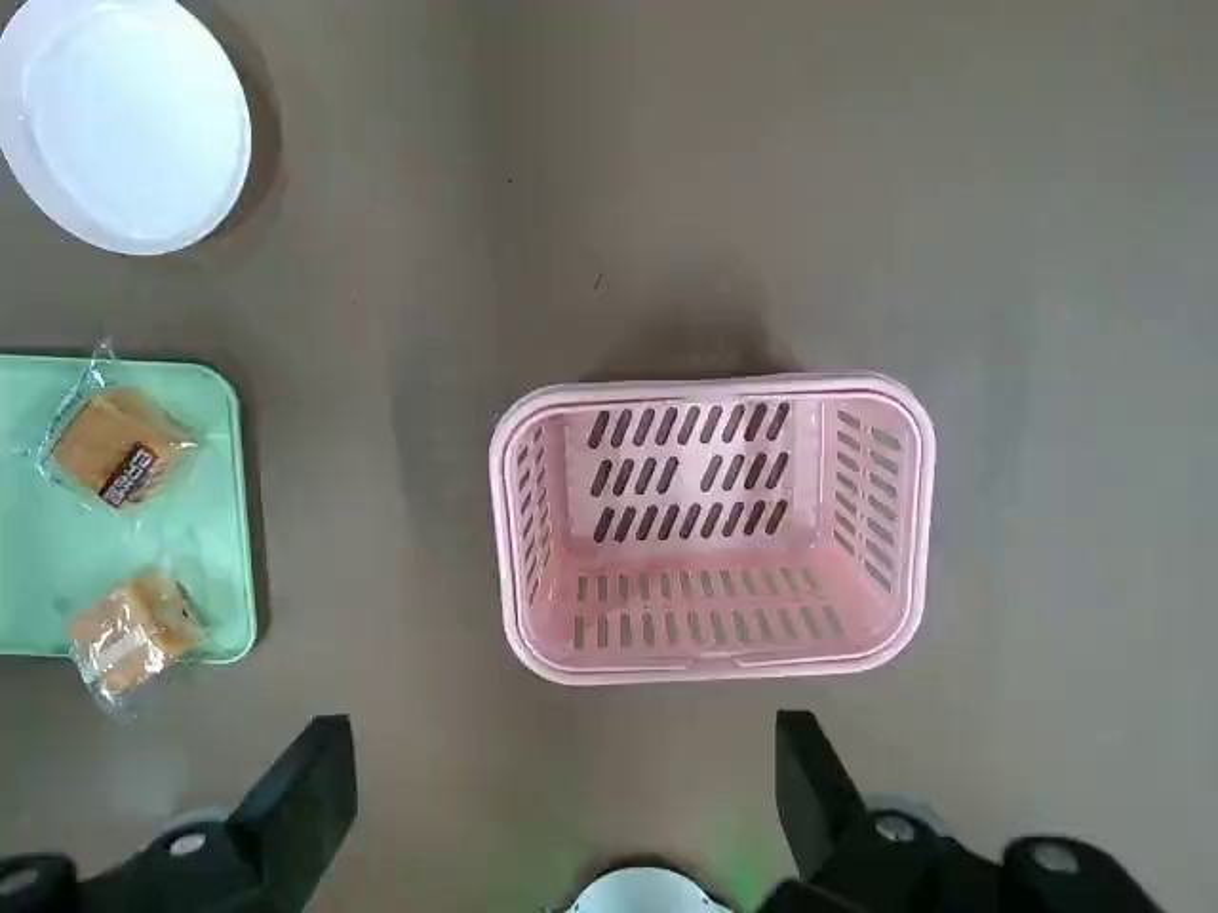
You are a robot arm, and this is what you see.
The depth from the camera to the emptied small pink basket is 62.2 cm.
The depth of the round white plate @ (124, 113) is 54.0 cm.
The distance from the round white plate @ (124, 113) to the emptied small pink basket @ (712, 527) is 55.1 cm.
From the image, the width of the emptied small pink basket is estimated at 27.2 cm.
